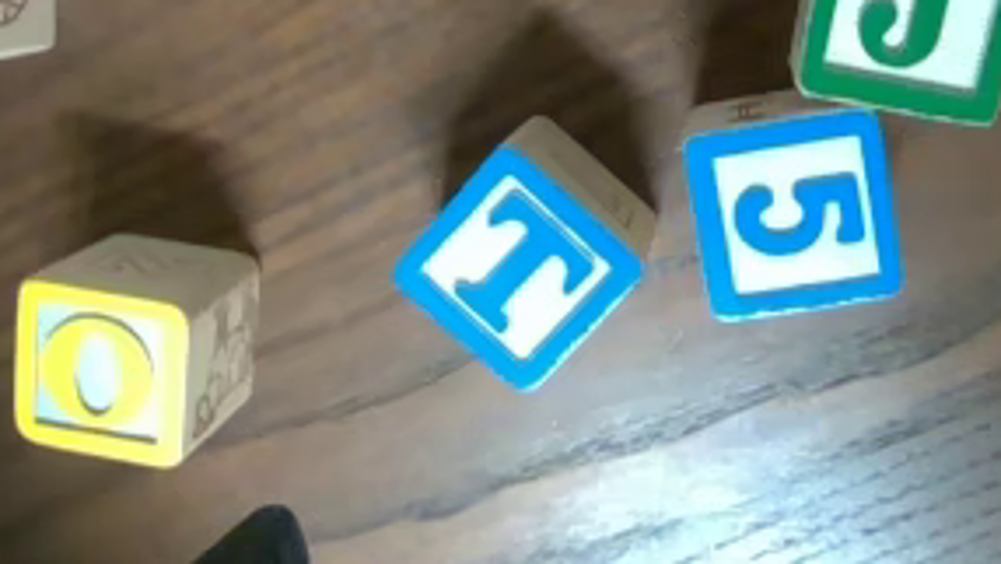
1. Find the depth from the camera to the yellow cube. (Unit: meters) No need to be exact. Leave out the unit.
0.19
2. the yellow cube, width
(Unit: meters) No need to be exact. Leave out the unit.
0.04
